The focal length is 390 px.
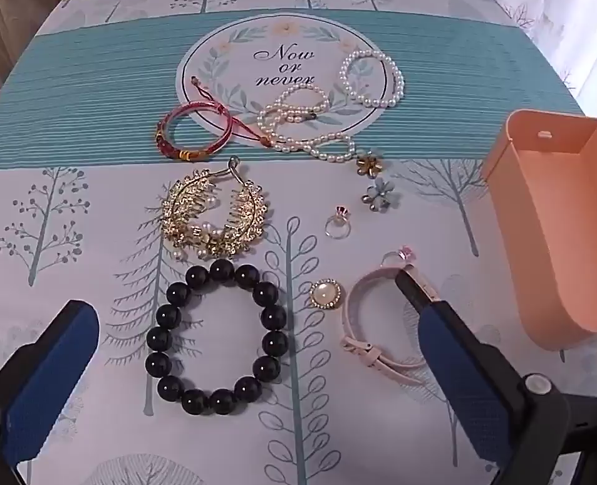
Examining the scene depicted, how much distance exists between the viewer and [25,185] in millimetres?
266

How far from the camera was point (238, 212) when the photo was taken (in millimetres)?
261

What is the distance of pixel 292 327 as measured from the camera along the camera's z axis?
0.229m

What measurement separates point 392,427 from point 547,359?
0.119m

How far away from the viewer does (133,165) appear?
27.8cm

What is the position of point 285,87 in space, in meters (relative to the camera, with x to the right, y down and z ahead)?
(-0.010, -0.137, 0.323)

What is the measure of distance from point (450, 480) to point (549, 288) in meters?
0.128

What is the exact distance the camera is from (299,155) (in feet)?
0.943

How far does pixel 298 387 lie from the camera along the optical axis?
21.2cm

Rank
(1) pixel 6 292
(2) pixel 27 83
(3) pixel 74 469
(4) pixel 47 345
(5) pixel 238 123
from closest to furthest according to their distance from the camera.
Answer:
(4) pixel 47 345, (3) pixel 74 469, (1) pixel 6 292, (5) pixel 238 123, (2) pixel 27 83

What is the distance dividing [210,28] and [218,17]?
25 mm

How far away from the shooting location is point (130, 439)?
7.49 inches

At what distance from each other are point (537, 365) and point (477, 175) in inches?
6.11

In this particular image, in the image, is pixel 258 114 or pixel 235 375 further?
pixel 258 114

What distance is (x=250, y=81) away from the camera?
324 millimetres

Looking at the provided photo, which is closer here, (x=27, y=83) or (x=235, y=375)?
(x=235, y=375)

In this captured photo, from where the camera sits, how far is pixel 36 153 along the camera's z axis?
11.08 inches

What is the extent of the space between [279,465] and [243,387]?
0.051 m

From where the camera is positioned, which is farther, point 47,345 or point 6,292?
point 6,292

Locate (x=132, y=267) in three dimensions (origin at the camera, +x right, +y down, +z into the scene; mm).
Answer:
(-110, 19, 240)

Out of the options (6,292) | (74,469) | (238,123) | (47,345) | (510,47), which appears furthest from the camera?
(510,47)

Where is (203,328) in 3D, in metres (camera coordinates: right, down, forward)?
(-0.056, 0.053, 0.225)

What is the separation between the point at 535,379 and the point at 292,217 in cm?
20.5
